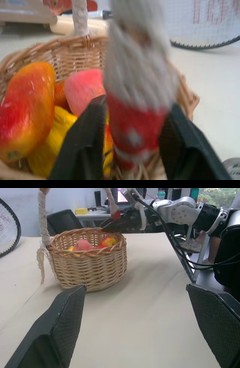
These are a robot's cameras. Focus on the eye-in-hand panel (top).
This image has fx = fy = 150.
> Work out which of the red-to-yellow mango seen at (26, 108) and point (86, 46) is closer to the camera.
The red-to-yellow mango seen at (26, 108) is nearer the lens.
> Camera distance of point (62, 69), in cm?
The camera is 22.5 centimeters from point (62, 69).
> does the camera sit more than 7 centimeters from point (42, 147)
Yep
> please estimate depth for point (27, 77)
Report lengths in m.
Point (27, 77) sits about 0.144 meters away.
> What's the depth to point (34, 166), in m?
I'd estimate 0.123 meters.
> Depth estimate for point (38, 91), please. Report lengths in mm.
That's 137 millimeters.
